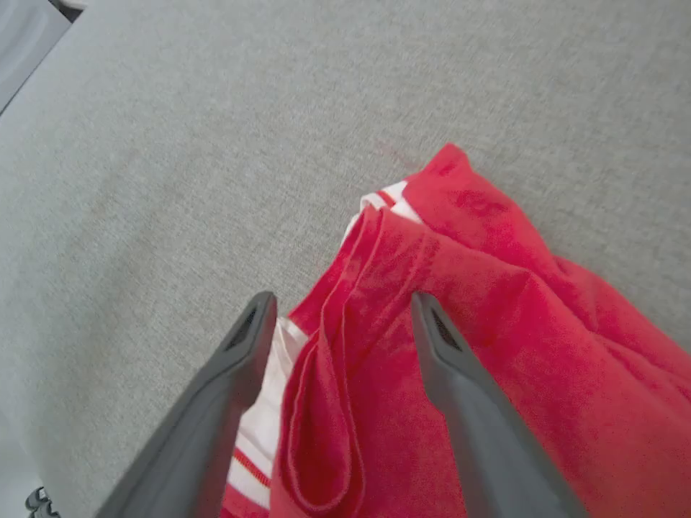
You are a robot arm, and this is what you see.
depth of the spot at (x=240, y=67) - 0.232 m
viewer distance to the spot at (x=388, y=129) - 0.178 m
farther item, the spot at (x=579, y=147) vs the spot at (x=533, y=59) - the spot at (x=533, y=59)
the spot at (x=443, y=83) camera range - 0.180 m
the spot at (x=310, y=65) z-depth - 0.214 m
sensor-to-spot at (x=188, y=218) distance - 0.195 m
est. distance the spot at (x=310, y=65) to the spot at (x=388, y=129) - 0.077 m
